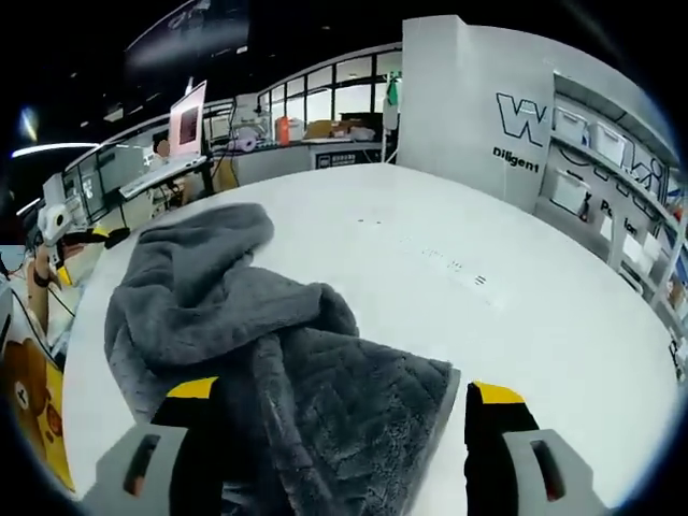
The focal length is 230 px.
dist the point at 278,261 to the point at 223,320?
a: 161 millimetres
b: 18 millimetres
c: 77 millimetres
d: 37 millimetres
-> a
Tell which is farther away: the point at 510,227 or the point at 223,320.
a: the point at 510,227
b: the point at 223,320
-> a
Work out how far the point at 310,219 is from the camera's viewpoint.
a: 281 millimetres
b: 423 millimetres
c: 124 millimetres
d: 187 millimetres
-> b
How far into the scene is the point at 531,339, counting from the camera?
a: 196 millimetres
b: 398 millimetres
-> a
From where this photo was taken, how far away is the point at 190,209?
a: 316 millimetres
b: 528 millimetres
c: 882 millimetres
d: 1474 millimetres
-> b
